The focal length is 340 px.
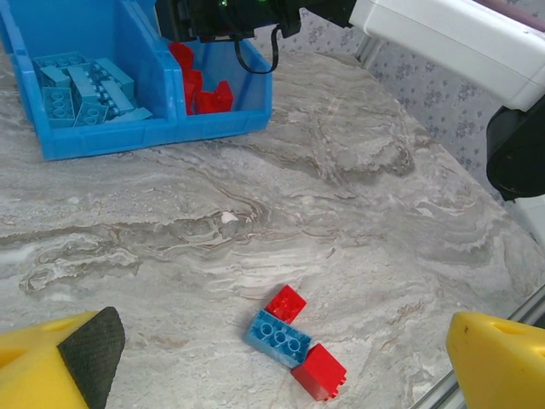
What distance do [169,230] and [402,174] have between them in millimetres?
452

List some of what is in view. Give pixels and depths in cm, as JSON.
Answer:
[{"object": "blue brick", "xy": [278, 337], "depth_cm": 34.5}]

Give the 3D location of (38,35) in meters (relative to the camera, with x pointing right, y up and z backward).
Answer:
(-0.333, 0.237, -0.463)

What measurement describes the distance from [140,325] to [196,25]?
0.335 m

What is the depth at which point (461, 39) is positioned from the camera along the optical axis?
0.943 ft

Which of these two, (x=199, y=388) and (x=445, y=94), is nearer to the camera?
(x=199, y=388)

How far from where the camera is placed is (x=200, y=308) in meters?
0.351

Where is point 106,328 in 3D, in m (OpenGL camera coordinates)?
(-0.045, -0.032, -0.087)

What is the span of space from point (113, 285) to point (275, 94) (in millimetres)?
472

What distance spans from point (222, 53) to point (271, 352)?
18.71 inches

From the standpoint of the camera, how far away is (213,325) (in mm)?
345

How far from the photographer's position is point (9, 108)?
422 millimetres

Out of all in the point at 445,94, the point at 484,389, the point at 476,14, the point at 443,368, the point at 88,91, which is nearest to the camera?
the point at 484,389

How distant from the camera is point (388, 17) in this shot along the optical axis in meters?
0.302

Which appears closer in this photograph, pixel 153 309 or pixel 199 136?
pixel 153 309

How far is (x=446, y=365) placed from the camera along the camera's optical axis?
413mm

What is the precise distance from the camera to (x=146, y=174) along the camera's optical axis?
1.422ft

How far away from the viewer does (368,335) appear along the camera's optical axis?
15.81 inches
